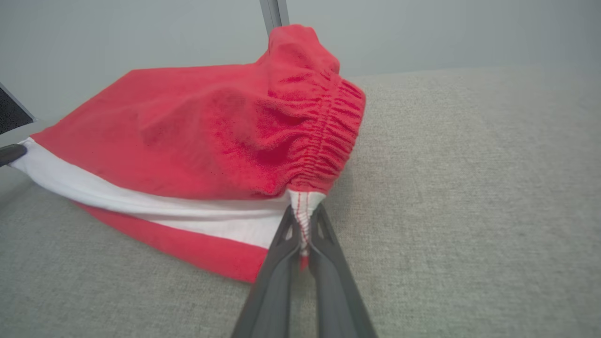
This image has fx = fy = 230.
If you stretched a string from the spot at pixel (208, 120) straight to the spot at pixel (439, 167), how long would it be (mm)? No need to be exact.
Answer: 140
Find the depth of the spot at pixel (455, 117). Report lengths in mm. No need to be exact.
Answer: 186
Could you work out the distance between the spot at pixel (92, 42) and the spot at pixel (204, 262) (mm)? No need to be exact.
Answer: 836
Which one is farther, camera-wise: the spot at pixel (439, 167) or the spot at pixel (445, 235)?
Answer: spot at pixel (439, 167)
Estimate the distance that separates the spot at pixel (455, 117) and the spot at pixel (445, 235). Report lengths in mm. No need to be exact.
Answer: 120
